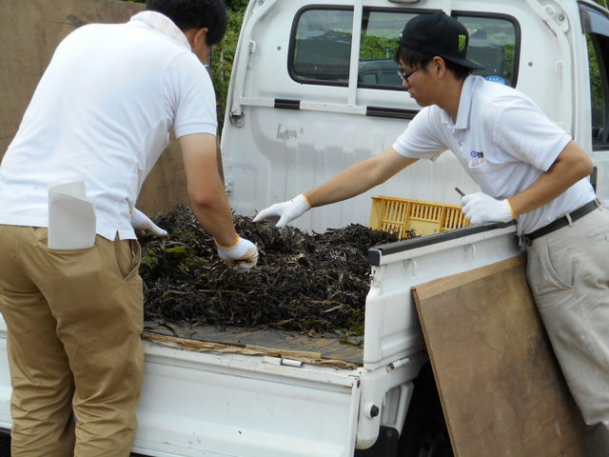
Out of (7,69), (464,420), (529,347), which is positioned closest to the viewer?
(464,420)

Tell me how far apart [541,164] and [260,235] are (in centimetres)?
145

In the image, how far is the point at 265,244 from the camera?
410 centimetres

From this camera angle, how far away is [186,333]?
310cm

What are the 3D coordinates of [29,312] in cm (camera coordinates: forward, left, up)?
(288, 93, -28)

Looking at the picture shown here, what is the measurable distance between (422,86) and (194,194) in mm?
1143

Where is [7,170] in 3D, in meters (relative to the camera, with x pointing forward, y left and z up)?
(2.86, 1.00, 0.19)

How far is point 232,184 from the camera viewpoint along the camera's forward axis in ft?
17.3

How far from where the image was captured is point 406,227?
15.1 feet

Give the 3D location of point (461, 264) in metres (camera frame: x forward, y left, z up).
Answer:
(3.13, -0.58, -0.13)

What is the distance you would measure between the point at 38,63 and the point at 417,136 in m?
2.12

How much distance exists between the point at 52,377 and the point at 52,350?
0.34ft

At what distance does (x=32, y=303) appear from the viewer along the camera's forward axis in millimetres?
2863

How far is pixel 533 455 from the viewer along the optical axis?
123 inches

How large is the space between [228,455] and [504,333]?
1.10 metres

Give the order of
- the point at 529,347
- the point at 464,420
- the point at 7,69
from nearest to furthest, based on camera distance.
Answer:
the point at 464,420, the point at 529,347, the point at 7,69

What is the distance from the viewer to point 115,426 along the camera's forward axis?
287 cm

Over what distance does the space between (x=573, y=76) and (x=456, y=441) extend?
2357 mm

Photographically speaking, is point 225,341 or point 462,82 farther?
point 462,82

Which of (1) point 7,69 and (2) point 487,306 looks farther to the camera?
(1) point 7,69

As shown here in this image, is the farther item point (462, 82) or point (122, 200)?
point (462, 82)

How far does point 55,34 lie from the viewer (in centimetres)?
469

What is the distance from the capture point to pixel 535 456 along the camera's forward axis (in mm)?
3148
